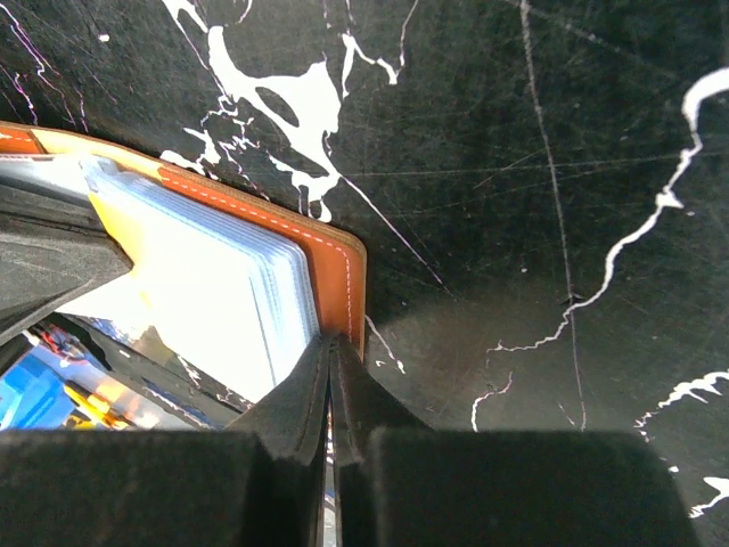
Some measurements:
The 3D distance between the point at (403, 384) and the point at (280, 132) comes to 91 mm.
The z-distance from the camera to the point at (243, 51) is 85 mm.
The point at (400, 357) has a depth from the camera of 143 mm.
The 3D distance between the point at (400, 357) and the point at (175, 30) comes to 98 mm.
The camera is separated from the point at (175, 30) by 89 mm.
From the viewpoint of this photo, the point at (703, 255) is 74 mm away.
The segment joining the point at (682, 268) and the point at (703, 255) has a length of 4 mm.
